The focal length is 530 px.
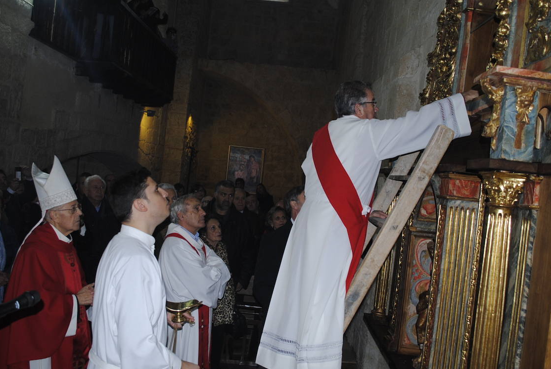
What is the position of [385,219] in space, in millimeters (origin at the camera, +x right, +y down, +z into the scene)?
(488, 155, 2383)

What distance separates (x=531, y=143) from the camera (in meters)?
2.18

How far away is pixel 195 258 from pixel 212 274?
0.52 feet

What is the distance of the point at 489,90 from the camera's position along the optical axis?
86.2 inches

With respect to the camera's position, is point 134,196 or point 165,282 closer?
point 134,196

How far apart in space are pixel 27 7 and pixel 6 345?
4796 mm

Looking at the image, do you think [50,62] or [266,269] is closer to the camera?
[266,269]

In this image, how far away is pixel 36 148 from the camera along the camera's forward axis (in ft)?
22.3

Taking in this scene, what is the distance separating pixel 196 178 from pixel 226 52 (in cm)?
383

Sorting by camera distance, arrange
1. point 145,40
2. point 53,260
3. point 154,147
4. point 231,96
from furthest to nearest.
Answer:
point 231,96, point 154,147, point 145,40, point 53,260

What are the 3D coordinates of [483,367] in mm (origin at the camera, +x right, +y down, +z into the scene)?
(882, 778, 2292)

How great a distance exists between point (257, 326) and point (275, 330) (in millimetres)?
3249

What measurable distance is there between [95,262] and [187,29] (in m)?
8.76

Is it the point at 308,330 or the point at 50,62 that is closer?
the point at 308,330

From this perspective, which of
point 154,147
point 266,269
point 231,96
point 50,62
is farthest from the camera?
point 231,96

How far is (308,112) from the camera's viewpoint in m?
14.2

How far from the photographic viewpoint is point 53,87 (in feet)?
23.6

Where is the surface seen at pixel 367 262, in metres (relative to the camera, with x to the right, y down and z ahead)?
(0.38, 0.33, 2.22)

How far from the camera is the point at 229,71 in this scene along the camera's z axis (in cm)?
1403

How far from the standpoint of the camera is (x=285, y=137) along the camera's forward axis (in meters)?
16.3

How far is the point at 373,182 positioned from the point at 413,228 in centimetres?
127

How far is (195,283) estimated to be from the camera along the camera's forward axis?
3.46m

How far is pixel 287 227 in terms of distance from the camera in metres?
3.93
